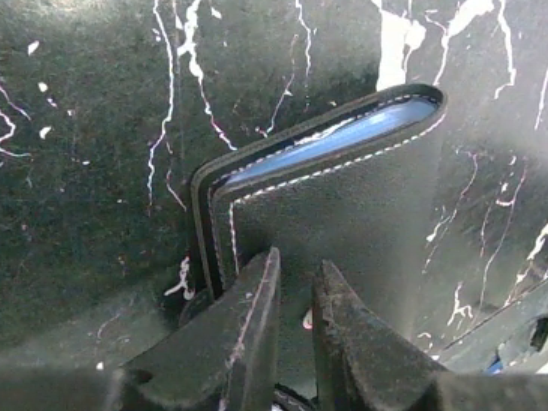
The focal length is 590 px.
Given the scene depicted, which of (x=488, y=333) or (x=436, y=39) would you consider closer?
(x=436, y=39)

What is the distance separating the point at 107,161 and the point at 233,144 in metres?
0.03

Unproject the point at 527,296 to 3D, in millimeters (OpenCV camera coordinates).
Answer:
(154, 55, 350)

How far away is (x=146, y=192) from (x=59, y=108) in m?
0.03

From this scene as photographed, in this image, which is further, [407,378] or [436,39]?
[436,39]

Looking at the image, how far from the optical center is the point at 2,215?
11.7cm

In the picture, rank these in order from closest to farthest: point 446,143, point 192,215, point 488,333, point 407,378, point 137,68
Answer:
point 407,378
point 137,68
point 192,215
point 446,143
point 488,333

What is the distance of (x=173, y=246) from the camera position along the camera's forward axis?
0.15 meters

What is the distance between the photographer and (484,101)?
0.20 metres

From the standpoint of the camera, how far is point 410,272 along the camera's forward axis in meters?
0.19

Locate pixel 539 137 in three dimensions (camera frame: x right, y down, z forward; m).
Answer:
(0.112, -0.029, 0.242)

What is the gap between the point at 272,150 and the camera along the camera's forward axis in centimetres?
14.5

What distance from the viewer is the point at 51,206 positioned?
12.2cm

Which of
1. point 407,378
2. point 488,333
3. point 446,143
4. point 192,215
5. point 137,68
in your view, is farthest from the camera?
point 488,333

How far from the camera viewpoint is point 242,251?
14.2 cm

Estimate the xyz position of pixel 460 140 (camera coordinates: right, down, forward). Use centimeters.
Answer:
(6.6, -2.3, 20.5)

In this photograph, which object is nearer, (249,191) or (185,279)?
(249,191)

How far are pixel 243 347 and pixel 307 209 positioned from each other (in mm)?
62

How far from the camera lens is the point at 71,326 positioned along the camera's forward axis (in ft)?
0.47

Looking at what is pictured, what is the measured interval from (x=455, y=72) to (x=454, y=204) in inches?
2.50

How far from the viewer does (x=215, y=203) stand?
0.13 meters

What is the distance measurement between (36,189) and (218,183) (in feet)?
0.13

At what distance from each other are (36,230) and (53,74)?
0.03 meters
